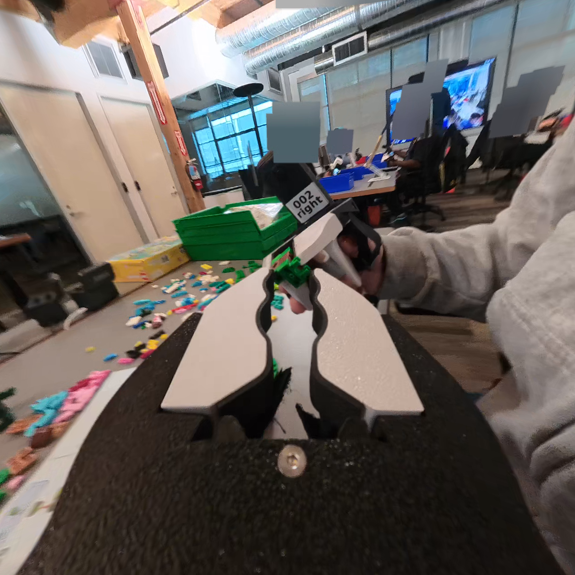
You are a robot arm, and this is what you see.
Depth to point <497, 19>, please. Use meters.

4.150 metres.

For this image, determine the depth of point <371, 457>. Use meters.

0.050 metres.

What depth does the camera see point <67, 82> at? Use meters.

3.355 metres.

